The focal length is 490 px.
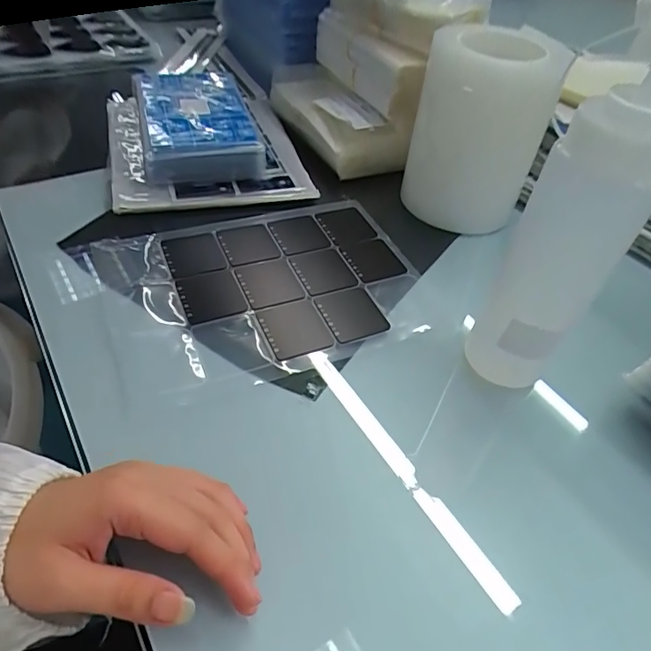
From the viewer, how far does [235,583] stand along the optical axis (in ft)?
0.79

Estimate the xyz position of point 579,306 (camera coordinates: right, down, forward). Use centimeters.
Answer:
(17.1, -1.3, 33.0)

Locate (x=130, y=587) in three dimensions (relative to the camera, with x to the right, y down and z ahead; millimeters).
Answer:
(-89, 120, 225)

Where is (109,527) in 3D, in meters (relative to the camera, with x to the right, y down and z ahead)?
(-0.102, 0.096, 0.234)

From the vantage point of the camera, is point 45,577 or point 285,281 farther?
point 285,281

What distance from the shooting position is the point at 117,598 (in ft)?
0.73

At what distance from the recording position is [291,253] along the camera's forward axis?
18.45 inches

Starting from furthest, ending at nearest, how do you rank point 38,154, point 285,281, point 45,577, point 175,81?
1. point 38,154
2. point 175,81
3. point 285,281
4. point 45,577

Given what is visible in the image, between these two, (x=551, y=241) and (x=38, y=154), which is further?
(x=38, y=154)

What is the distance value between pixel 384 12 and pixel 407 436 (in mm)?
440

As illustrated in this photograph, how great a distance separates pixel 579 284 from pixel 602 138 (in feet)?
0.30

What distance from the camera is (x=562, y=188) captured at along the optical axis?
28.7 centimetres

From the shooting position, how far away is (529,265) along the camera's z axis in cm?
32.5

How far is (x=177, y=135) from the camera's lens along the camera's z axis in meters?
0.52

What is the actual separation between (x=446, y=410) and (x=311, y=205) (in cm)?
24.8

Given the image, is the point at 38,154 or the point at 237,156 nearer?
the point at 237,156

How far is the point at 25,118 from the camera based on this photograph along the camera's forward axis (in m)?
0.76

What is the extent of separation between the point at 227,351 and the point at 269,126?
1.241 ft

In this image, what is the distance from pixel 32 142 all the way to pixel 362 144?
0.57 meters

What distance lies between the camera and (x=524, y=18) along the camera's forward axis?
1175mm

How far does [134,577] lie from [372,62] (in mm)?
549

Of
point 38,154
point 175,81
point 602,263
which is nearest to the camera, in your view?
point 602,263

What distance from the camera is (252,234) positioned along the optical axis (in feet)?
1.59
